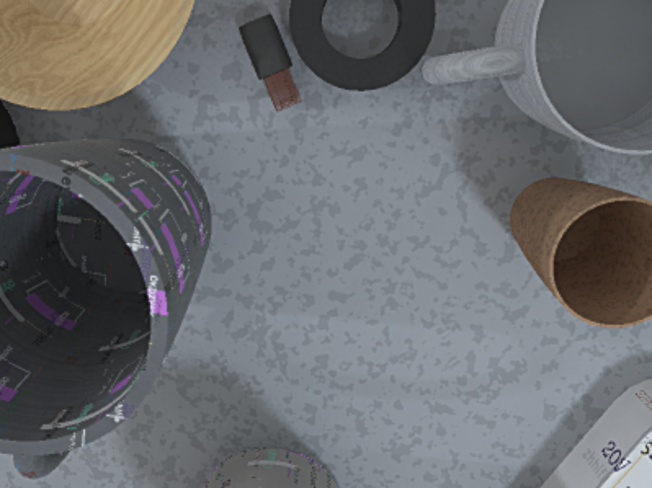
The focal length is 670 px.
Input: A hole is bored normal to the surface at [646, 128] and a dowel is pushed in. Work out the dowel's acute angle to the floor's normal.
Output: 88°.
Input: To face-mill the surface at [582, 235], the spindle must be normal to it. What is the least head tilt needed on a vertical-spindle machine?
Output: 1°.
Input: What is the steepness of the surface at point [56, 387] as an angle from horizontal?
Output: 87°.
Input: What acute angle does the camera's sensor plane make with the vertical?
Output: 75°.
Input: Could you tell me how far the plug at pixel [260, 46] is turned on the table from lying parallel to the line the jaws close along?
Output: 66°.
